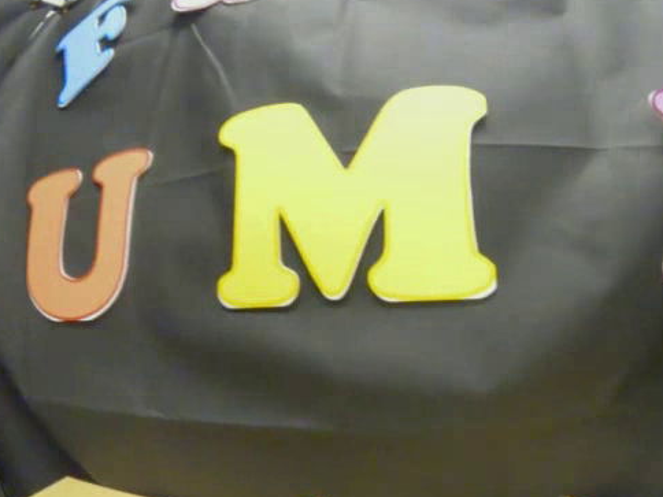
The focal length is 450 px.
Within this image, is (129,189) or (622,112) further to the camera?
(129,189)

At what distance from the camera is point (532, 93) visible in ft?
1.796

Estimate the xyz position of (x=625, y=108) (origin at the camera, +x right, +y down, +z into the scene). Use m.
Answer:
(0.389, -0.250, 0.495)

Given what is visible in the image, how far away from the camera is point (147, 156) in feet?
2.311

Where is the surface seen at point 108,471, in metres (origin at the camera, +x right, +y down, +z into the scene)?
(-0.485, 0.456, 0.697)

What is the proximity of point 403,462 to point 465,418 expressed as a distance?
0.414ft

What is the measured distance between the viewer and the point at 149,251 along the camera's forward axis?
68.2cm

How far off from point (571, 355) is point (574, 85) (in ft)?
1.451

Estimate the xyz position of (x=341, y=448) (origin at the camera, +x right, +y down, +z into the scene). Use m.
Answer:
(0.003, 0.327, 0.582)

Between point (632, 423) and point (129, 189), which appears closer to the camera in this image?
point (632, 423)

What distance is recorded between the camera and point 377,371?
564mm

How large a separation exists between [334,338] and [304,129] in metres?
0.343

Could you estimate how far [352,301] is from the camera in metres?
0.586

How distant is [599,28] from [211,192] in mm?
668

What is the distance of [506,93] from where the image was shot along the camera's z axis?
0.559 m

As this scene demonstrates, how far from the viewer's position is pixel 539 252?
51.8 centimetres

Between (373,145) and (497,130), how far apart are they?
0.171 metres

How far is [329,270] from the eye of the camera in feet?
1.957

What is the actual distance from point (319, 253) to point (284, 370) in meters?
0.192

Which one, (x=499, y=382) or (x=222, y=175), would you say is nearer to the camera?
(x=499, y=382)

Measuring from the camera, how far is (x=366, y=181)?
594 millimetres
